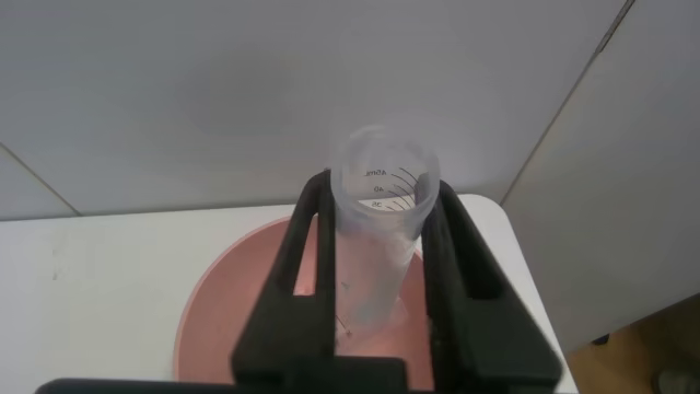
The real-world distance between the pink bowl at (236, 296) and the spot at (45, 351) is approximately 5.9 inches.
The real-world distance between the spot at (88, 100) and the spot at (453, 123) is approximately 9.7 inches.
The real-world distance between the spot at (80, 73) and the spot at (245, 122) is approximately 3.8 inches.
